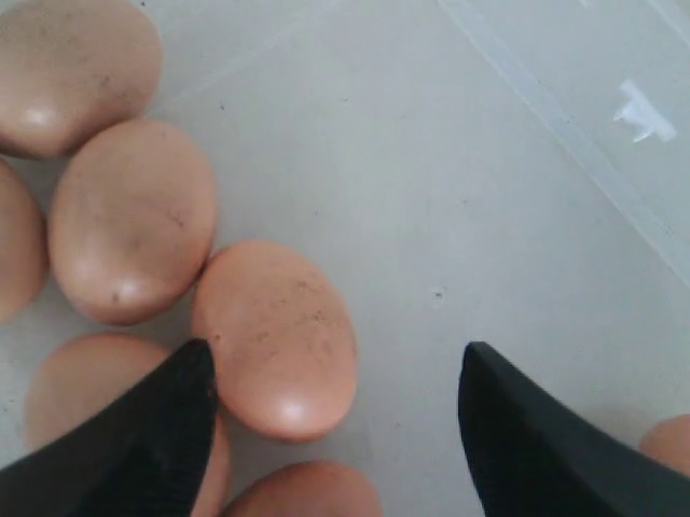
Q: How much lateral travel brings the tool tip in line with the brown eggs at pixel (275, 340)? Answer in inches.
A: 0.6 in to the left
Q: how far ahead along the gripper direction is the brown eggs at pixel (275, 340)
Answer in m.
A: approximately 0.007 m
